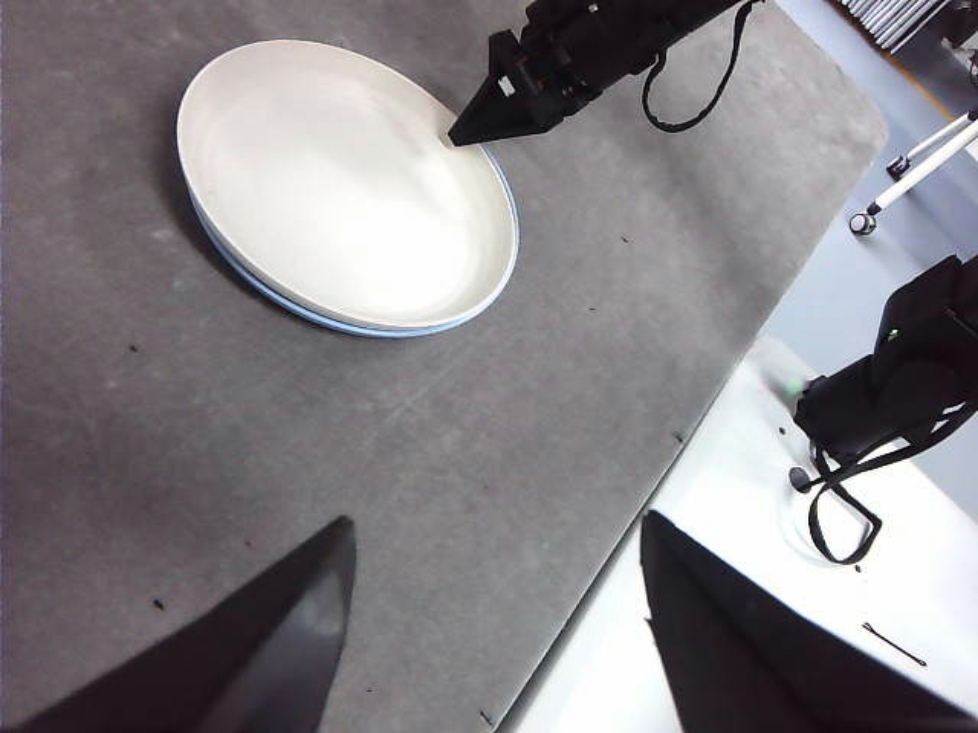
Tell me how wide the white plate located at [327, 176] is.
For the white plate located at [327, 176], the width is 20.7 centimetres.
